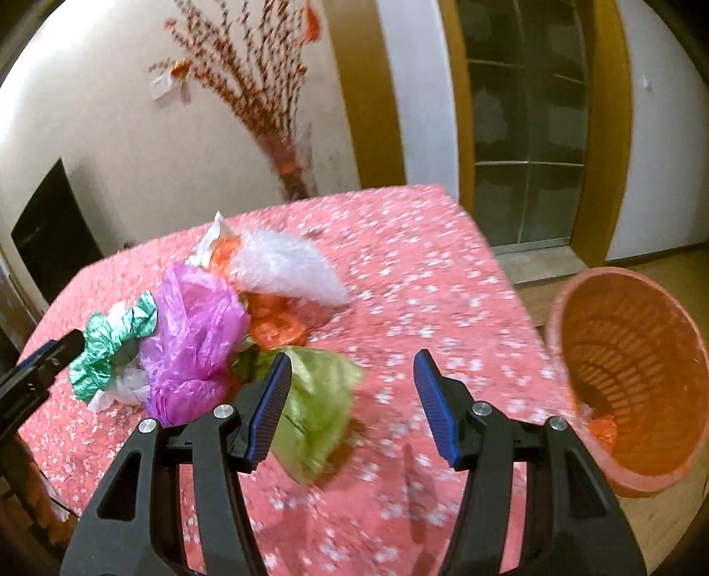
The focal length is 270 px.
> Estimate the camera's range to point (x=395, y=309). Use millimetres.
246 millimetres
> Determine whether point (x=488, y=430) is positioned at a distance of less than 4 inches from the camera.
Yes
